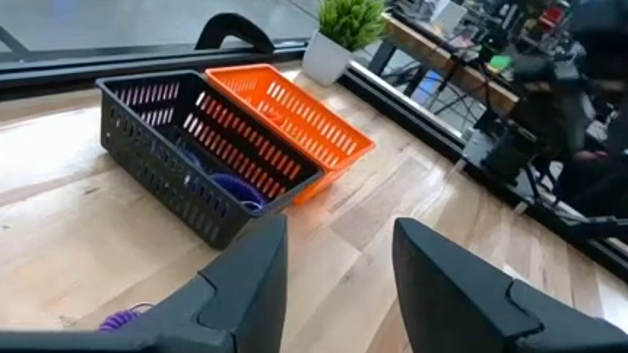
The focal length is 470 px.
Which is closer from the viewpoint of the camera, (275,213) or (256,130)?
(275,213)

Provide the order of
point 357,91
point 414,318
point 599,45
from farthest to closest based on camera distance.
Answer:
point 357,91 > point 599,45 > point 414,318

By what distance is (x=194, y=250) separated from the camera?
32.6 centimetres

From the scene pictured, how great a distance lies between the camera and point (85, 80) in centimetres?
41.4

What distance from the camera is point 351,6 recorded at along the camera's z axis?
679mm

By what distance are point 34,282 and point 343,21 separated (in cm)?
55.7

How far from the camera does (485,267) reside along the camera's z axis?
0.264 feet

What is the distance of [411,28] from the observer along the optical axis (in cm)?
150.5

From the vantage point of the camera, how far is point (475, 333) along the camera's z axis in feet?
0.228

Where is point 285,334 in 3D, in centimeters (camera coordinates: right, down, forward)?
(-1.8, 10.1, 30.6)

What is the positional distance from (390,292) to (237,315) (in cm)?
35.0

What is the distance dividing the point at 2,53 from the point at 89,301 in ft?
6.363

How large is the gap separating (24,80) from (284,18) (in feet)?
13.050

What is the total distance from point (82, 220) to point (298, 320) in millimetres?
154

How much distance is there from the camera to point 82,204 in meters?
0.308

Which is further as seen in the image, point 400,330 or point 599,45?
point 599,45

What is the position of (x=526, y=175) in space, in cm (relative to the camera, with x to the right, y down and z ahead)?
(33.6, -0.1, 75.1)

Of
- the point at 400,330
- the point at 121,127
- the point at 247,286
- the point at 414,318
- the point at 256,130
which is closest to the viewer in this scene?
the point at 247,286

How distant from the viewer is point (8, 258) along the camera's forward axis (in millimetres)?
252

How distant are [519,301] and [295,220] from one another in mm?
347

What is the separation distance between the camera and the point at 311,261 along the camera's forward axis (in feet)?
1.242

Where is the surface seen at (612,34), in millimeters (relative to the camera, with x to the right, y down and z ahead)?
(272, -130, 426)

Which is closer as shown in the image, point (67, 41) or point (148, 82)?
point (148, 82)
